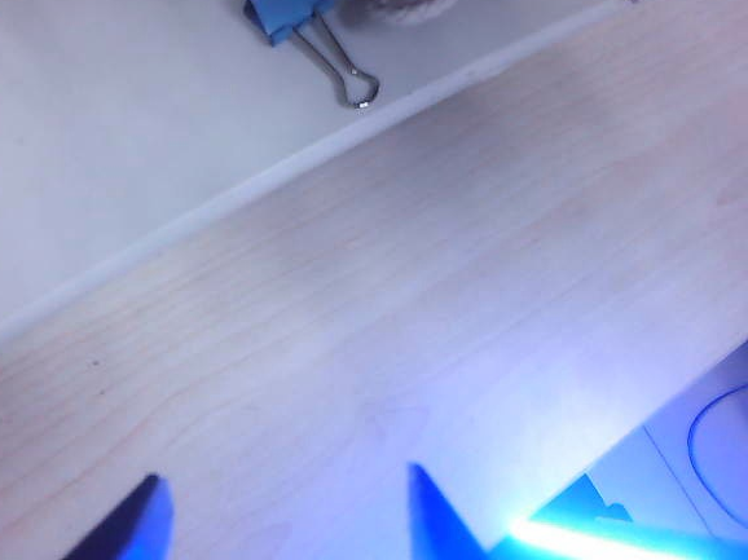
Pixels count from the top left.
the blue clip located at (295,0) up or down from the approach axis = up
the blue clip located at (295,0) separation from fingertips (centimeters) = 15
